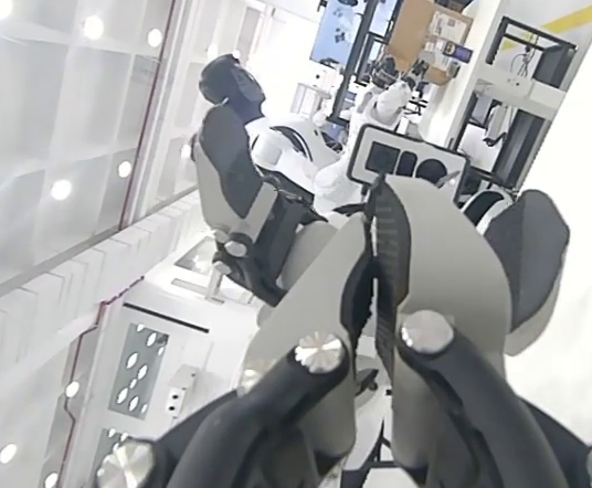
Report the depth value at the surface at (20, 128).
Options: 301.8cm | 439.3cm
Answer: 439.3cm
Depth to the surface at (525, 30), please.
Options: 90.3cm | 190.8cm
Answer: 190.8cm
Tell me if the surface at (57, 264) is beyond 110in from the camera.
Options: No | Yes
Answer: Yes
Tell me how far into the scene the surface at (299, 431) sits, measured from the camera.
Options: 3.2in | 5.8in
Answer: 3.2in
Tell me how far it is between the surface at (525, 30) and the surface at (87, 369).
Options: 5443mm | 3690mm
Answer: 5443mm
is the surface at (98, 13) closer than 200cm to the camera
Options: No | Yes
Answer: No
